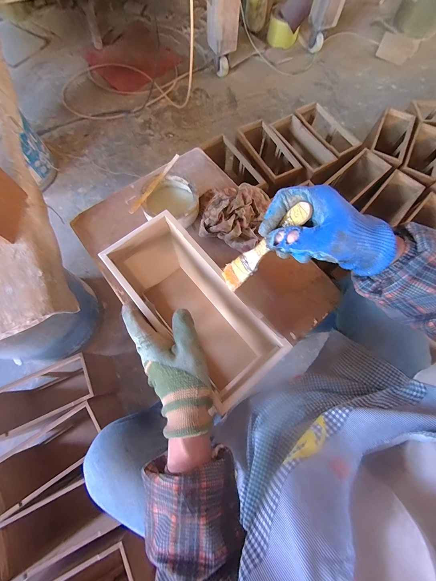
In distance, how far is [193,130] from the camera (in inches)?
48.83

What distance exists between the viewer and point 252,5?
1285 mm

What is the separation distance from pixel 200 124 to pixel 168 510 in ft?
4.873

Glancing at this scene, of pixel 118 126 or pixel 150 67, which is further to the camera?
pixel 150 67

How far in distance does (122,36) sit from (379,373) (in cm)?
210.6

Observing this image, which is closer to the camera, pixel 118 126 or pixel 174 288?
pixel 174 288

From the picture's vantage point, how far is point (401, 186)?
94.1 centimetres

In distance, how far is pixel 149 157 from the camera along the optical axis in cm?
120.7

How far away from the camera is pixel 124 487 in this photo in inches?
14.55

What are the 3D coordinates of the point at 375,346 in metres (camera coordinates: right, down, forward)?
(0.295, 0.105, 0.456)

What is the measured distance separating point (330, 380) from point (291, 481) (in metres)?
0.297

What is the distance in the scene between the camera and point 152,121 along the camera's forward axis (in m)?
1.279

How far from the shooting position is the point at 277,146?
1002mm

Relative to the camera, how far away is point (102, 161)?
118.5 centimetres

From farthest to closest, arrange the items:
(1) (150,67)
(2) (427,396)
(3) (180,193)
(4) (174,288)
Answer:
(1) (150,67), (3) (180,193), (4) (174,288), (2) (427,396)

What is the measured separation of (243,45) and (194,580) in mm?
1978

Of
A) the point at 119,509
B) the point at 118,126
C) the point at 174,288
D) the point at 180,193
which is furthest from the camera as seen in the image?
the point at 118,126

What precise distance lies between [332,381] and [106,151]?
1.381 metres

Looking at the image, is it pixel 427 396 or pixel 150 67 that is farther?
pixel 150 67

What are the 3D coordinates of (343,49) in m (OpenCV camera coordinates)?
(0.756, -1.452, 1.468)

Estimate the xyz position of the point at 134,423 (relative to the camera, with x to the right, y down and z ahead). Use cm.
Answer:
(-15.9, 25.2, 46.1)

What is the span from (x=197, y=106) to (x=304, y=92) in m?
0.585

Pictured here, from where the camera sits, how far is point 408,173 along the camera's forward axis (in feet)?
3.058
